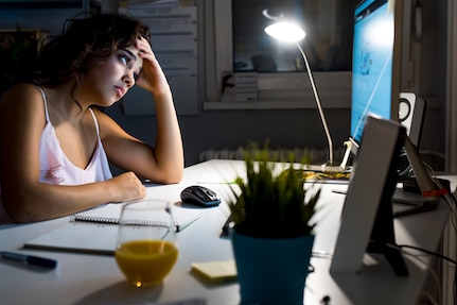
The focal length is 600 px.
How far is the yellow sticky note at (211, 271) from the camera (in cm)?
85.4
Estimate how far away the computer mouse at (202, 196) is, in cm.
135.1
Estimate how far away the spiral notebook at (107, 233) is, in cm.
109.6
